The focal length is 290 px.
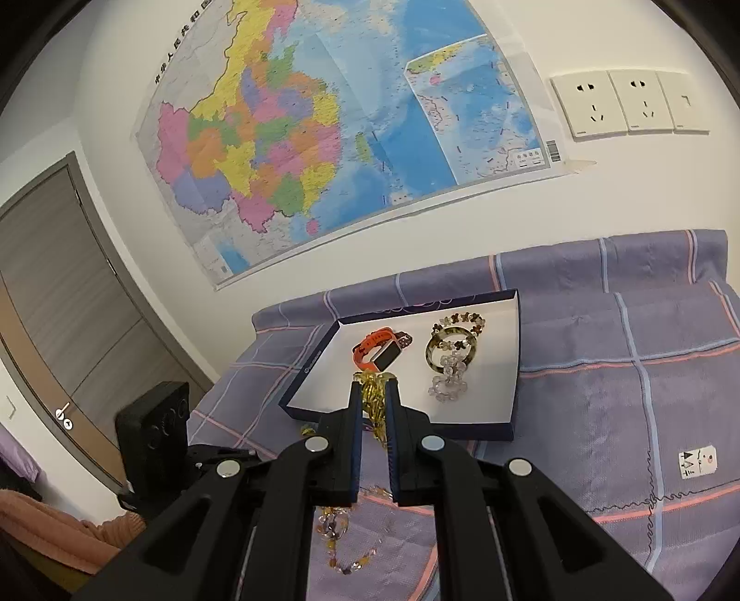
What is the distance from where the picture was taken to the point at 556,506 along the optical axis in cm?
4.7

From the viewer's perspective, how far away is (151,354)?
1168mm

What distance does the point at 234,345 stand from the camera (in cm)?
104.7

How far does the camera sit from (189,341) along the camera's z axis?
4.417 feet

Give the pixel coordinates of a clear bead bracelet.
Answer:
[447, 384]

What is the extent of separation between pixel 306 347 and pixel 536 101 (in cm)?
53.7

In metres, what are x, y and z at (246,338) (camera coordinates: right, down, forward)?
(-0.443, 0.068, 0.938)

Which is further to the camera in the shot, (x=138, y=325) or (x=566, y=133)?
(x=138, y=325)

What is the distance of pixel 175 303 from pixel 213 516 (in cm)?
138.5

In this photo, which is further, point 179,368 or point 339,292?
point 179,368

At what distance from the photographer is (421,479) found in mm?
67

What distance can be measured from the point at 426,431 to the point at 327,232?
1.524 ft

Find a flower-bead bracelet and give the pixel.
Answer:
(458, 319)

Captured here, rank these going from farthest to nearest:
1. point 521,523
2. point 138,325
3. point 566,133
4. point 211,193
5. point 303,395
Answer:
point 138,325 → point 211,193 → point 303,395 → point 566,133 → point 521,523

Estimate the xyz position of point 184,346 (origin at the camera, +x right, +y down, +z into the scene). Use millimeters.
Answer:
(-1038, 152, 1327)

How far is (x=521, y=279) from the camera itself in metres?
0.361

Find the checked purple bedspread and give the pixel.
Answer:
(648, 370)

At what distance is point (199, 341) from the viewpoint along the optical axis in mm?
1267

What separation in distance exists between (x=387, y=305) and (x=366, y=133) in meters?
0.294

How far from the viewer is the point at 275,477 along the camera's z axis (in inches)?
2.43

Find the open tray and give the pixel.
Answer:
(514, 370)
